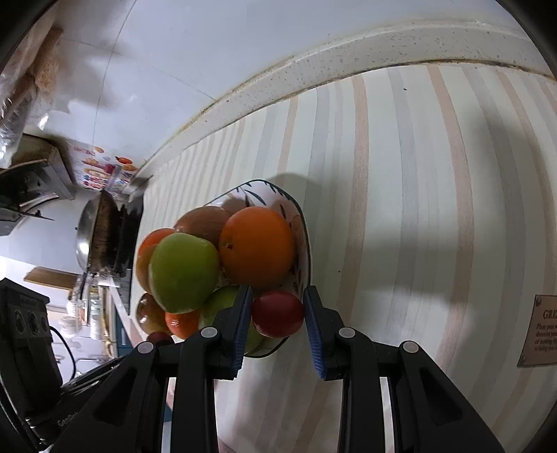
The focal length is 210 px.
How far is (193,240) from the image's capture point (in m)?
0.141

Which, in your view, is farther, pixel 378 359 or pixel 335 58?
pixel 335 58

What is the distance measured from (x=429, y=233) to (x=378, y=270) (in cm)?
4.4

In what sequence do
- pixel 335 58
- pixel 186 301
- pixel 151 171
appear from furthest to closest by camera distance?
pixel 151 171
pixel 335 58
pixel 186 301

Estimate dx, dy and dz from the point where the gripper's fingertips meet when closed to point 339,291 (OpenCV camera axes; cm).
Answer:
(4.4, 0.3, 1.9)

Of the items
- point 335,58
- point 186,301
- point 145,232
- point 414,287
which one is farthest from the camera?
point 145,232

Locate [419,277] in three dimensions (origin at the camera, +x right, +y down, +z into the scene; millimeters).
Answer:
(90, 26, 113)

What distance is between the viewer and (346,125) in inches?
6.62

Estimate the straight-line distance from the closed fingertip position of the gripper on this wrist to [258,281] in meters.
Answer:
0.021

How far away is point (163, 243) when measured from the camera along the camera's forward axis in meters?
0.136

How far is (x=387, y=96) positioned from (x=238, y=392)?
0.333 metres

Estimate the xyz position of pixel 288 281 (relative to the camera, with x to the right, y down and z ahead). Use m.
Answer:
(0.009, 0.034, 0.164)

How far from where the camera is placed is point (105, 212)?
0.499 meters

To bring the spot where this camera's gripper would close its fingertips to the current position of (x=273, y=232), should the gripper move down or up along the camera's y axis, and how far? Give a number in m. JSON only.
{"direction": "up", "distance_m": 0.039}

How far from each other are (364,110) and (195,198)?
0.274m

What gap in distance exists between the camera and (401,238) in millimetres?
126

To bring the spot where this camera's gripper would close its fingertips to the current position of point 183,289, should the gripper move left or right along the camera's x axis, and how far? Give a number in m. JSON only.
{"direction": "left", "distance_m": 0.064}

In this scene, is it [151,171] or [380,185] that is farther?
[151,171]

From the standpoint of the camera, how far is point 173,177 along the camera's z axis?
427mm

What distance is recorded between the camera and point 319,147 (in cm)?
18.4

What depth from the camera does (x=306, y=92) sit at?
209 mm

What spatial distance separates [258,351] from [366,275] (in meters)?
0.099

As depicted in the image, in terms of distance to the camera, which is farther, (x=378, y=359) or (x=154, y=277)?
(x=154, y=277)

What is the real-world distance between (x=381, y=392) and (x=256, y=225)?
0.118 metres

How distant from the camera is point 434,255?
4.31 inches

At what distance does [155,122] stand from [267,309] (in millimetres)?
404

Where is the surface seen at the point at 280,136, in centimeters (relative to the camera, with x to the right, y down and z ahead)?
(0.3, -11.2, 22.2)
